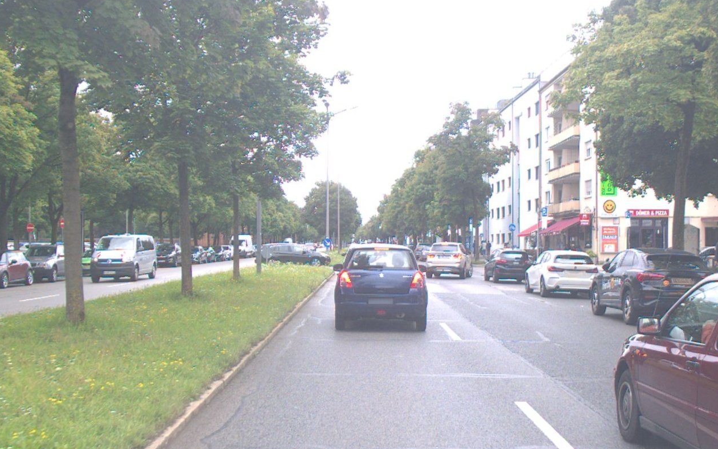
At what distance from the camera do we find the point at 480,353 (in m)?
13.0

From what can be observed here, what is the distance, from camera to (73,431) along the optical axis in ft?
20.3

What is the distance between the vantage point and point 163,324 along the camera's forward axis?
1376cm

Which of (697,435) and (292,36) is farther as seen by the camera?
(292,36)

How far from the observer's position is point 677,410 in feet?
20.7

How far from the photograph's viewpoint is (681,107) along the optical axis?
24.9 m

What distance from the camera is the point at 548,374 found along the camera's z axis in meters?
10.9

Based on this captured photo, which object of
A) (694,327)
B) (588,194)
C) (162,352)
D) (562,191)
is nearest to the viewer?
(694,327)

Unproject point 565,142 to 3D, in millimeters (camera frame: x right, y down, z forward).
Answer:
(16349, -6158, 72284)

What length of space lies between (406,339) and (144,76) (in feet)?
19.0

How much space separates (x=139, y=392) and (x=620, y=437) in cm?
403

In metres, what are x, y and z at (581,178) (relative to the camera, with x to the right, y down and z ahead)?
(16.93, -3.32, 69.69)

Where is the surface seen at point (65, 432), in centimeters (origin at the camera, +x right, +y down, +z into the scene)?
(-191, 129, 603)

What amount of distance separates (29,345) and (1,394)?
4029mm

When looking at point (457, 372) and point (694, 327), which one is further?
point (457, 372)

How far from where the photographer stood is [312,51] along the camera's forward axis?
64.1 ft

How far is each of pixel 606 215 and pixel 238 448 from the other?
60.6 metres

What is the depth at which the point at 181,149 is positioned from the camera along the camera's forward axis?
17.6 m

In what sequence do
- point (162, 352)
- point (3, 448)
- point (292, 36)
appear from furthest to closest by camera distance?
point (292, 36) > point (162, 352) > point (3, 448)

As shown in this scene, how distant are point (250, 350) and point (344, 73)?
29.0 feet

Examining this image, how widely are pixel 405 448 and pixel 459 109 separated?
6481 cm

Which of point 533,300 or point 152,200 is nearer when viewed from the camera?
point 533,300

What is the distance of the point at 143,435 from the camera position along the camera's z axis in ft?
21.3
